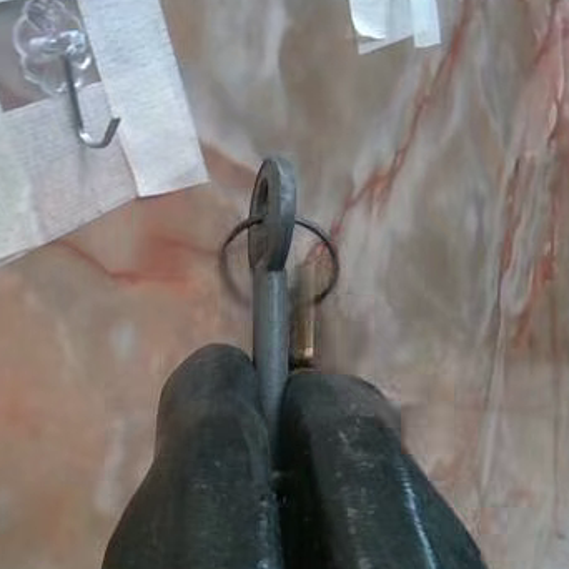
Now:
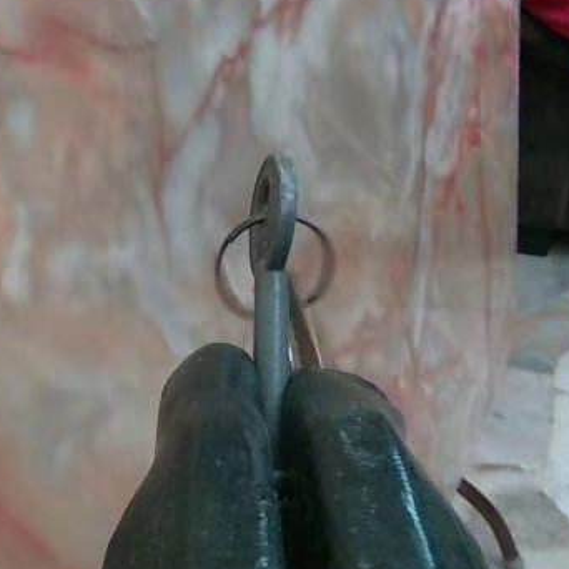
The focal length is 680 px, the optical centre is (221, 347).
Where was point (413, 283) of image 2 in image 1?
[484, 426]
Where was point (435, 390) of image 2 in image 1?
[501, 527]
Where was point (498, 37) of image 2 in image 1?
out of view
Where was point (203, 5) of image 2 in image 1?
[301, 199]
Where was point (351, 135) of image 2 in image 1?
[432, 294]
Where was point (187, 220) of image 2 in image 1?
hidden
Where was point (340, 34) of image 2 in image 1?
[425, 200]
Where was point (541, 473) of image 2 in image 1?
out of view
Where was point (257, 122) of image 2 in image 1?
[344, 299]
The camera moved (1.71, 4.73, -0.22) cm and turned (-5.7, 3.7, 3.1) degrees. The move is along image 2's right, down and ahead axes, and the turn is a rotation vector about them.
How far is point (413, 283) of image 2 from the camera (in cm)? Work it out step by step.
In image 1: (484, 426)
Lens distortion: small
Corrected for the turn = (484, 426) rotated by (5.7, -3.7, -3.1) degrees = (435, 344)
Disparity in y = 344 − 283 = 61 px
Pixels from centre = 344 − 347 = -3 px
Depth = (focal length × move down − pixels from centre × move ahead) ÷ disparity = (680 × 4.73 − (-3) × (-0.22)) ÷ 61 = (3216.4 − 0.66) ÷ 61 = 3215.74 ÷ 61 = 52.7 cm
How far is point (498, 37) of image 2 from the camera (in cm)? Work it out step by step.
In image 1: out of view, so can't triangulate
Depth by eye ≈ 62.8 cm
